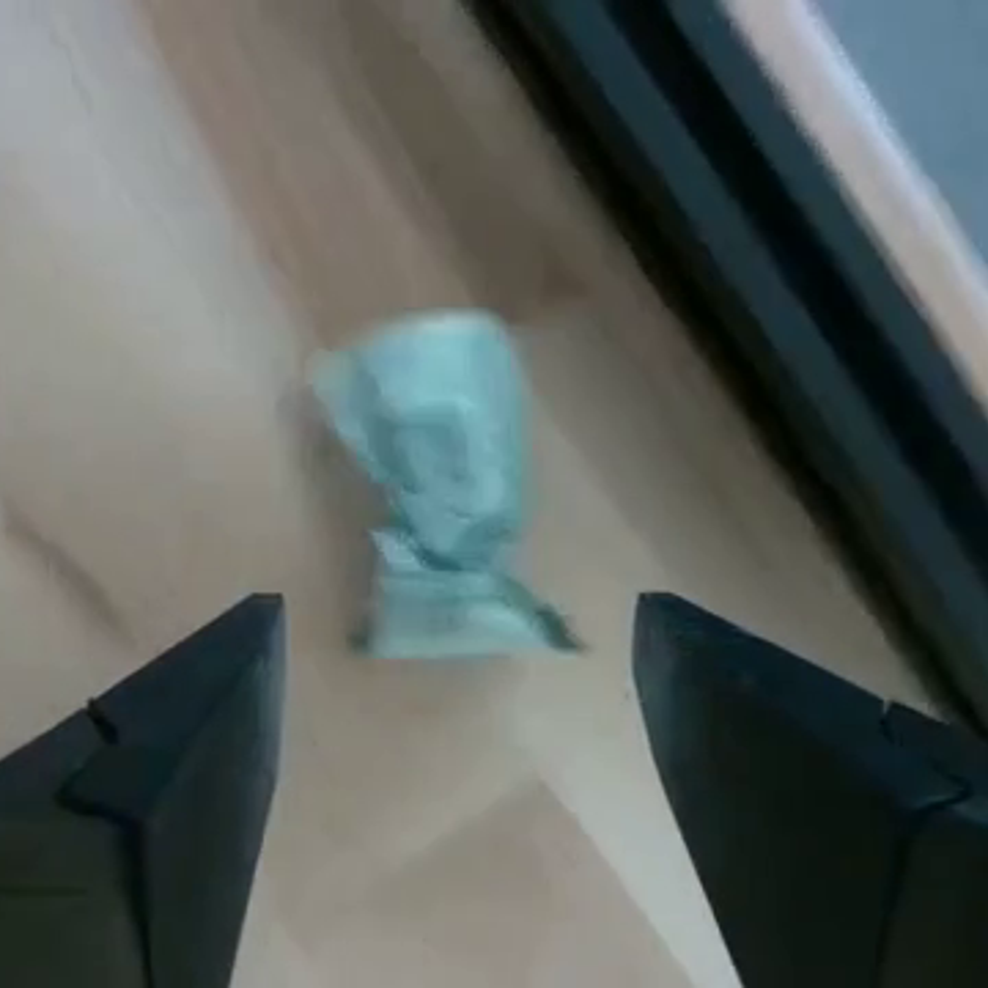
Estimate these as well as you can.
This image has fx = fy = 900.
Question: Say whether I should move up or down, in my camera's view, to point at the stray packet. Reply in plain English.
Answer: Up.

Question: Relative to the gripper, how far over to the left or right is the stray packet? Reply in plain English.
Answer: Best guess: 0.007 m to the left.

